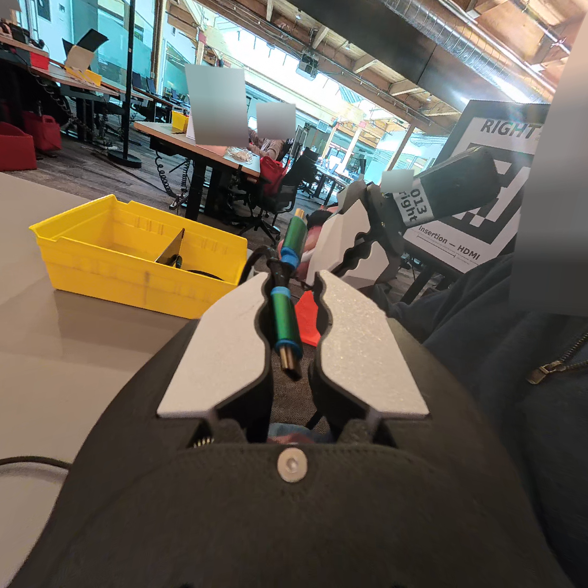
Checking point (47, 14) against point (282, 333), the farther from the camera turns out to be point (47, 14).
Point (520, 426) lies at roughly 21.3 centimetres from the camera.
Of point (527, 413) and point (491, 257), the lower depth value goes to point (527, 413).
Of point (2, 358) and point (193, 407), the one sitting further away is point (2, 358).
